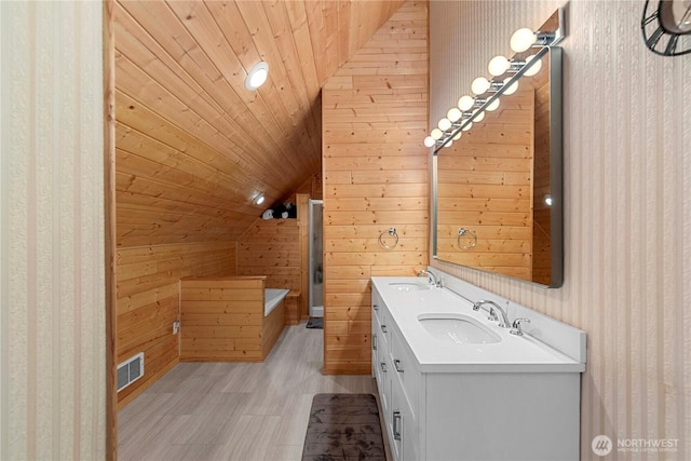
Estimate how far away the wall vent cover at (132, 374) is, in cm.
262.3
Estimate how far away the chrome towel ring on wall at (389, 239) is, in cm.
307.8
